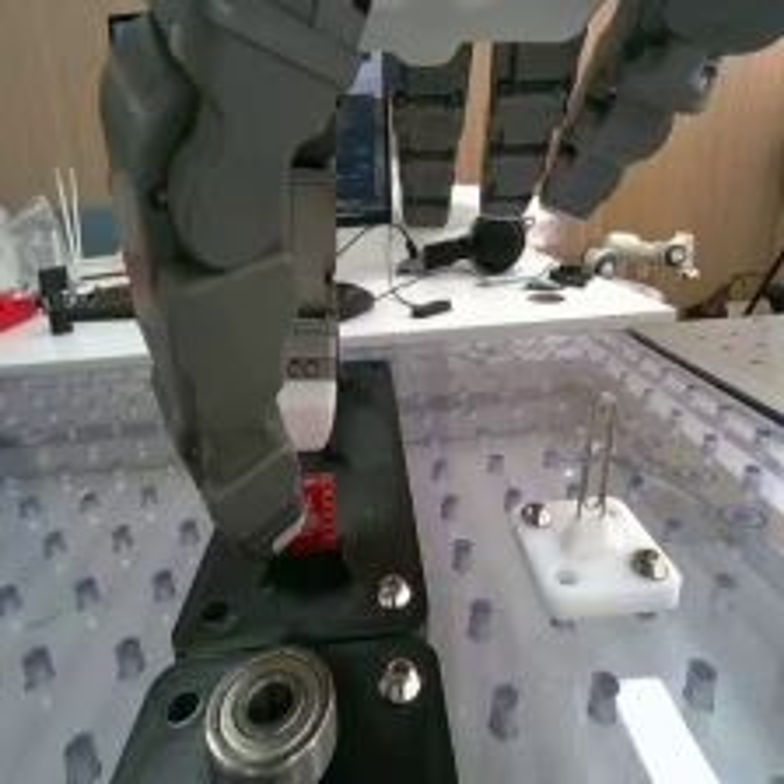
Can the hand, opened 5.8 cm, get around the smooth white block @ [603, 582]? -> Yes
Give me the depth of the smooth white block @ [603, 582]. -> 13.4 cm
